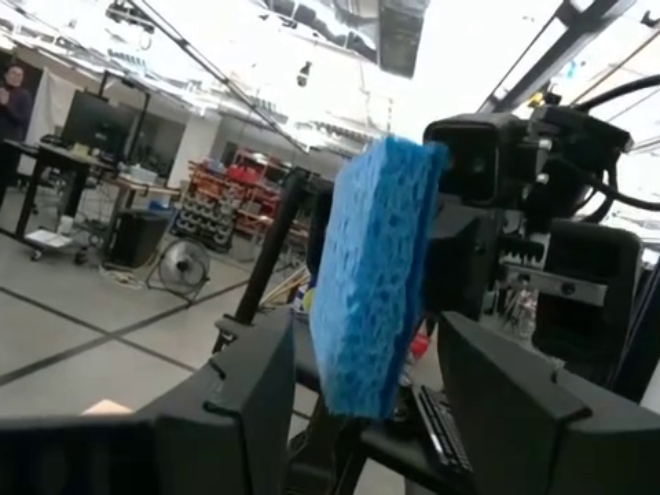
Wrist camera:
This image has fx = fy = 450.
The camera sees the surface at 455,48 at a depth of 3.44 m.
The camera sees the surface at 491,220 at a depth of 0.21 m.
The camera sees the surface at 593,415 at a depth of 0.06 m.
The camera sees the surface at 48,117 at a depth of 4.61 m.
The camera sees the surface at 249,204 at a depth of 5.50 m.
The camera sees the surface at 517,256 at a depth of 0.22 m.
